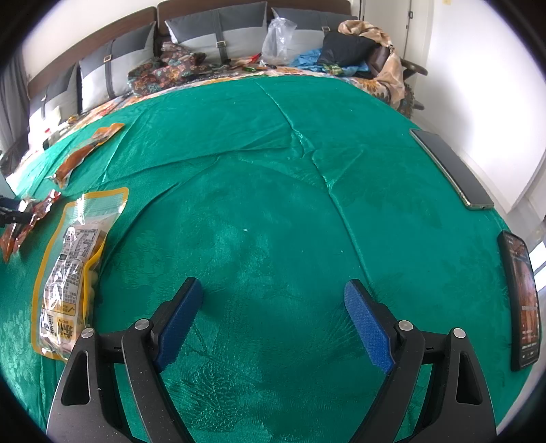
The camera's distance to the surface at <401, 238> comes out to 13.4 cm.
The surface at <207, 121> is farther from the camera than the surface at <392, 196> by 9.1 cm.
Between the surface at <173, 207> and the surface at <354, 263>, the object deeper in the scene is the surface at <173, 207>.
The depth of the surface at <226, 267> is 12.3 cm.
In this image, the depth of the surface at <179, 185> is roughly 17.0 cm.
